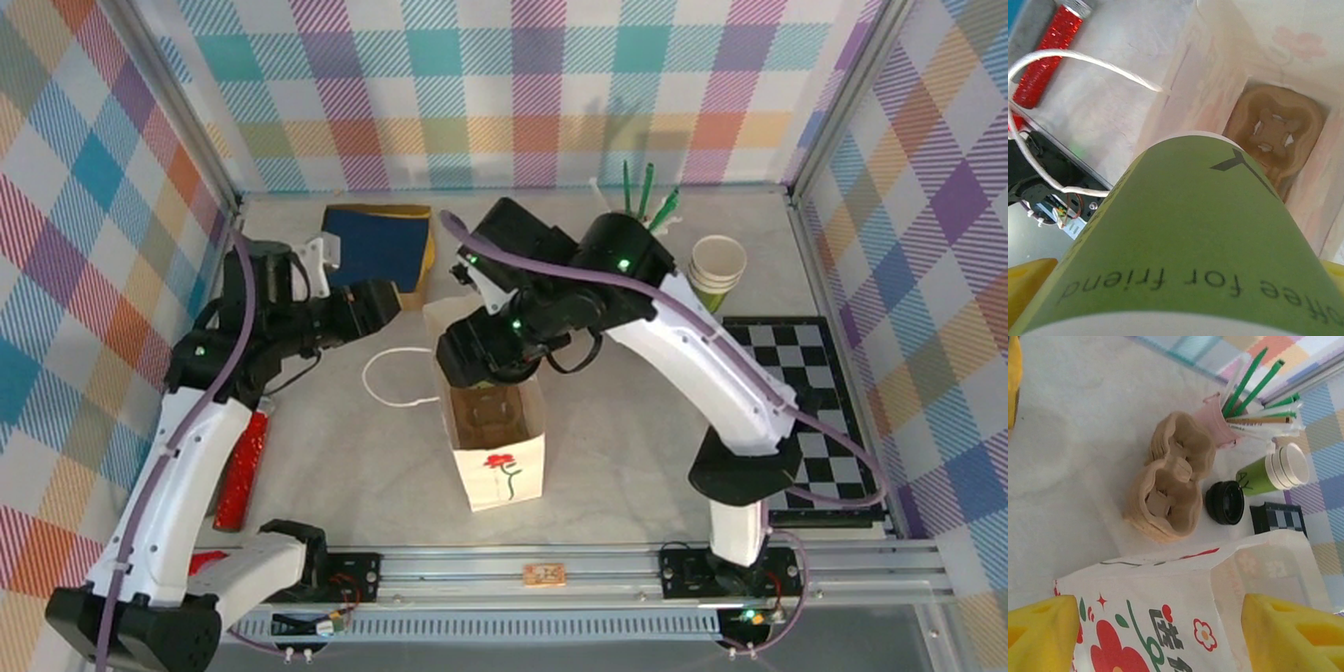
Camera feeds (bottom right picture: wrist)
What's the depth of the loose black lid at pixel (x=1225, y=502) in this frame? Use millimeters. About 572 millimeters.
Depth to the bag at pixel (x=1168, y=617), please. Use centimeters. About 17.3 centimeters.
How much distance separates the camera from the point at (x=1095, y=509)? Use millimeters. About 400 millimeters.
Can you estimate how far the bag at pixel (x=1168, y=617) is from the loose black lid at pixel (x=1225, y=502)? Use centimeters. About 41.9 centimeters.
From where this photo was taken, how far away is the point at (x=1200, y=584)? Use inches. About 5.8 inches.
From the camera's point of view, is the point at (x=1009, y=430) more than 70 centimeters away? Nope.
